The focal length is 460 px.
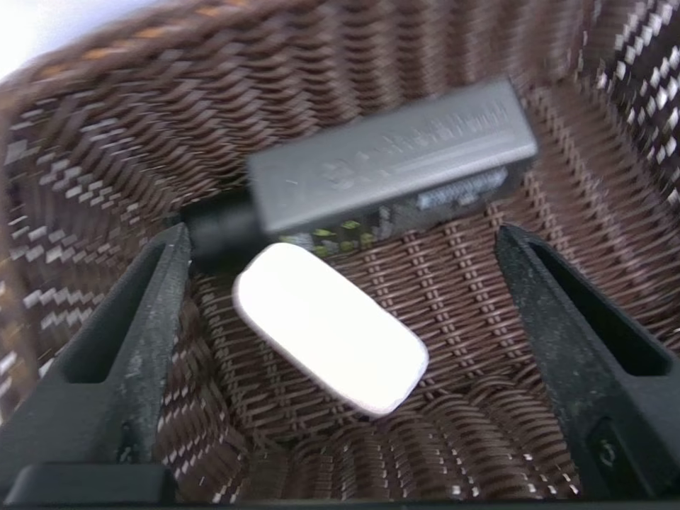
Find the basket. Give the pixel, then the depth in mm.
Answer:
(69, 178), 168 mm

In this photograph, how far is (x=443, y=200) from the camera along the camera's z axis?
18.3 centimetres

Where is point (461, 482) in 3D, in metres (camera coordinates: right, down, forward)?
(0.041, 0.078, 0.159)

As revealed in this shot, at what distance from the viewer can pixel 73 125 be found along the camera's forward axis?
0.16 m

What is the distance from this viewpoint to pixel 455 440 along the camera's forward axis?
0.600 feet

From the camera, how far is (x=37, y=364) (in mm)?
134

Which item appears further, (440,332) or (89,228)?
(440,332)

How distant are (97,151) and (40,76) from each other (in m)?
0.03

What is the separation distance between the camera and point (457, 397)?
0.21 meters

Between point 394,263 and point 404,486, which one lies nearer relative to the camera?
point 404,486

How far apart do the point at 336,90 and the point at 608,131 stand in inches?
5.47

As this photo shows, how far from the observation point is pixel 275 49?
17.0 cm

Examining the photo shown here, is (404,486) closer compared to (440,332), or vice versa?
(404,486)

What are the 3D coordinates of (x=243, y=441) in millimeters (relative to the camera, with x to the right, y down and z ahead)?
(-46, 88, 213)

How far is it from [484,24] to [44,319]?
0.20 m

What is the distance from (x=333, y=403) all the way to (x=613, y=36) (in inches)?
8.44

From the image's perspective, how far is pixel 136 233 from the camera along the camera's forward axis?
20.1 cm

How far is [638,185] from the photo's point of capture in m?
0.23
